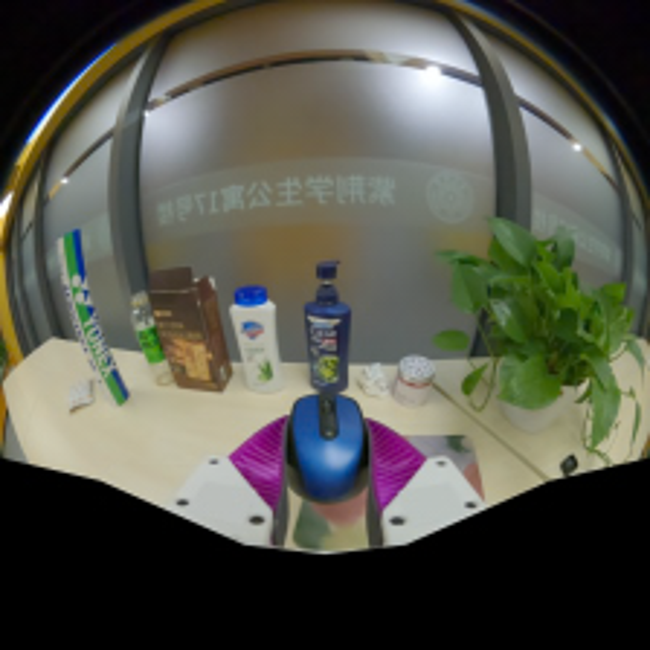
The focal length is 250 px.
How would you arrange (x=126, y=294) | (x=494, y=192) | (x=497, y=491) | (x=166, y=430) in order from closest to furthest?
(x=497, y=491) < (x=166, y=430) < (x=494, y=192) < (x=126, y=294)

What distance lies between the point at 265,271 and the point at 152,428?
0.429 meters

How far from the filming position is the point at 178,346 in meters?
0.425

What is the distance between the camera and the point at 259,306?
0.402m

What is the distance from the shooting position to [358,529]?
0.761 ft

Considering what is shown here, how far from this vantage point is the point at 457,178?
1.439ft

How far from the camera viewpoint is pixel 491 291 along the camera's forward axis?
0.932ft

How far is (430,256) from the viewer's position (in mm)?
534

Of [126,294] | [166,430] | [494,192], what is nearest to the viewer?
[166,430]

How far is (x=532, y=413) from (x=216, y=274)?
0.747 m

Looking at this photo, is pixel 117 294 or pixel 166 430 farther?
pixel 117 294

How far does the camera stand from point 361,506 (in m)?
0.264

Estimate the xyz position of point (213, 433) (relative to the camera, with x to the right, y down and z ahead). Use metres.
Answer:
(-0.192, 0.188, 0.376)

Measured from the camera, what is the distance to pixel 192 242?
1.808 ft

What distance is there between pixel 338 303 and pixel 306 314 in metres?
0.056

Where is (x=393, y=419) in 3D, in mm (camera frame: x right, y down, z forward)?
(117, 164, 408)

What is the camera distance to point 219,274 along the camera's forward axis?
1.929 ft

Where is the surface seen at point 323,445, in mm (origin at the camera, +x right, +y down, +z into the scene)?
(-1, 55, 107)

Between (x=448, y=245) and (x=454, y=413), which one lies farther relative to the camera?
(x=448, y=245)

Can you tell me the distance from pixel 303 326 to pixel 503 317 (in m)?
0.473

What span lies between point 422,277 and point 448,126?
0.381 m

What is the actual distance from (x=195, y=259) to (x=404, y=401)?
1.902ft

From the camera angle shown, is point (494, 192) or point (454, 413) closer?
point (454, 413)
